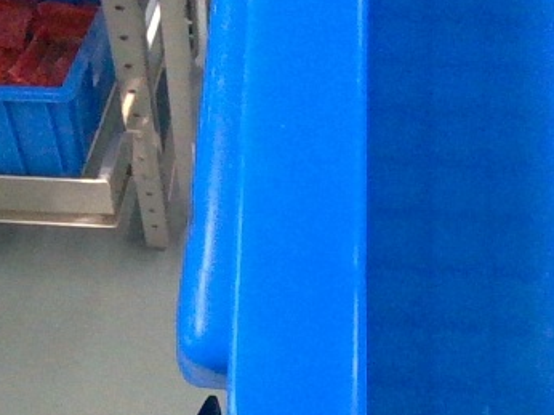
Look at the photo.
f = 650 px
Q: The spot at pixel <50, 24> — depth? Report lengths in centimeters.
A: about 124.7 centimeters
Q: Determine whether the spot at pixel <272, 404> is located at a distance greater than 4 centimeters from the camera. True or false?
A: true
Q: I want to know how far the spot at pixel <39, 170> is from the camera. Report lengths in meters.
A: about 1.035 meters
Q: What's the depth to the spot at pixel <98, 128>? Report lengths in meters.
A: about 1.059 meters
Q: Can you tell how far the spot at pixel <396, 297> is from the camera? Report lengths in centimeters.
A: about 24.0 centimeters
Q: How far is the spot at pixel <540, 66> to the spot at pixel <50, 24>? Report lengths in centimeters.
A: about 115.2 centimeters
